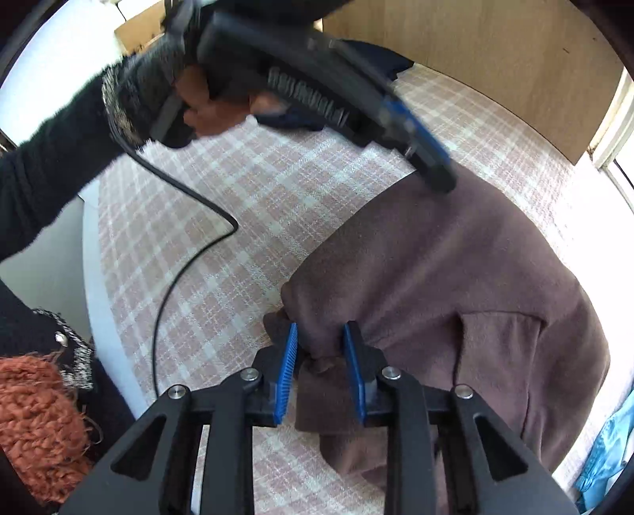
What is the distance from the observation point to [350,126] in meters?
0.09

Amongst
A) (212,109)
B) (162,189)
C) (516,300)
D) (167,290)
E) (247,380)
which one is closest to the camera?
(247,380)

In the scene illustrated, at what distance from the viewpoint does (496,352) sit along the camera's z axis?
0.13 m

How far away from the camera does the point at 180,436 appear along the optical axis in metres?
0.05

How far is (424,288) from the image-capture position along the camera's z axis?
15.0 centimetres

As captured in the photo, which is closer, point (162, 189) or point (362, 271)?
point (362, 271)

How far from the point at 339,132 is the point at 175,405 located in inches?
4.72

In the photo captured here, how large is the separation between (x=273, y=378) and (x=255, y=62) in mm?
122

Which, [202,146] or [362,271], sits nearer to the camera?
[362,271]

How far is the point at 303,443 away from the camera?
0.16m

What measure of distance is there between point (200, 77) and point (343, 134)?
0.08 meters

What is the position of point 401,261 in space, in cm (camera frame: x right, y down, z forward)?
(5.4, -0.3, 15.2)

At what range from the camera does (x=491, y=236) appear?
0.472ft

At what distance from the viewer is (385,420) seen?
0.216 ft

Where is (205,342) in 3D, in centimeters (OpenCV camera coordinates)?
(-10.9, 7.6, 21.4)

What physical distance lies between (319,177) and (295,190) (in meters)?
0.03

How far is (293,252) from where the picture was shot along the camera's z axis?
0.745ft
